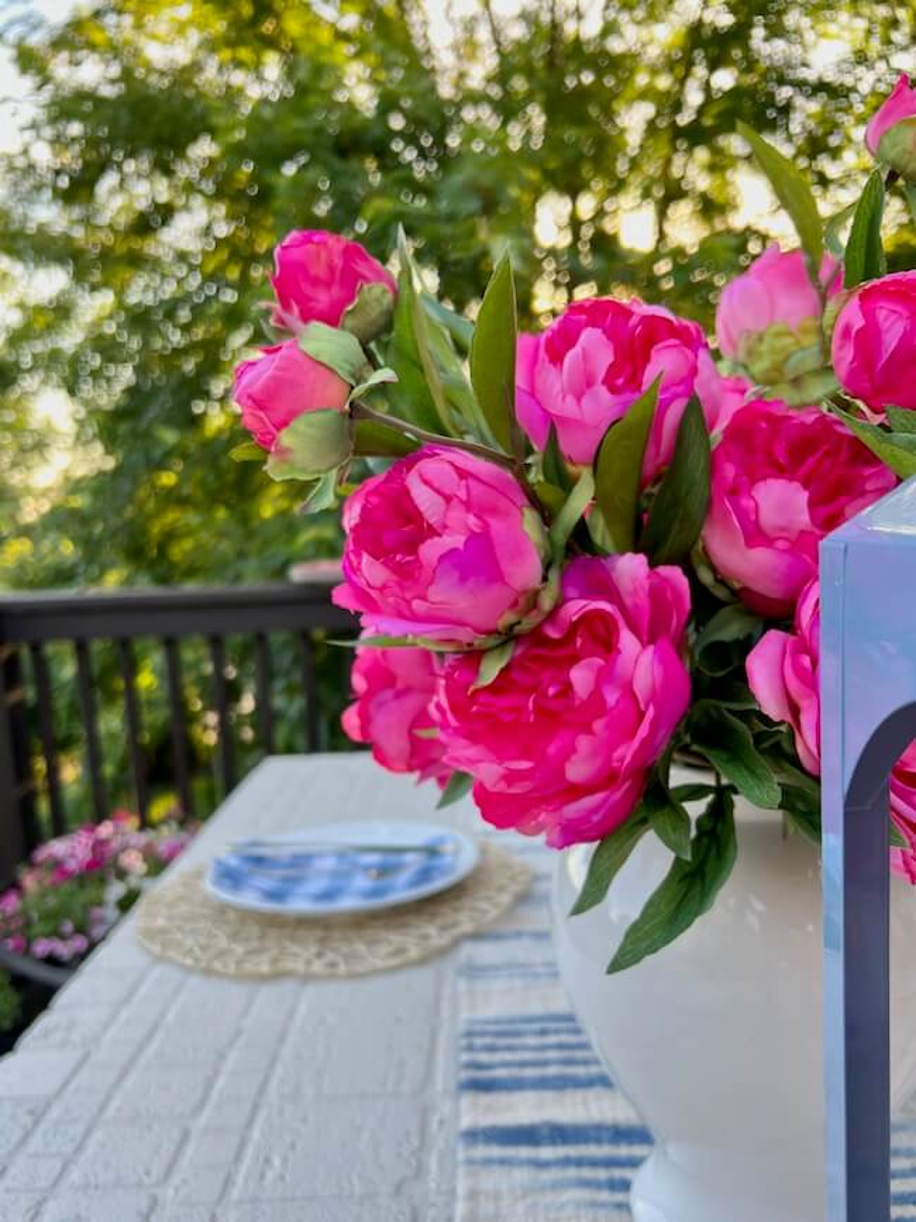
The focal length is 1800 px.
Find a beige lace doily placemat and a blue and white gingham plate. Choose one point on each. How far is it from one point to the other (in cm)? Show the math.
Beige lace doily placemat: pixel (320, 937), depth ≈ 147.2 cm
Blue and white gingham plate: pixel (343, 868), depth ≈ 158.8 cm
Gap across the image ≈ 4.1 cm
Depth gap = 158.8 − 147.2 = 11.6 cm
Straight-line distance = √(gap across the image² + depth gap²) = √(4.1² + 11.6²) = 12.3 cm
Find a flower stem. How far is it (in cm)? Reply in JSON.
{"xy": [433, 436], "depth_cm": 89.5}
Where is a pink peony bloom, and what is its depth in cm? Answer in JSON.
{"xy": [575, 704], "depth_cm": 86.2}
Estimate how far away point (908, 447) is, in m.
0.792
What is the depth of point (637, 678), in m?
0.852
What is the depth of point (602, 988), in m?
0.994
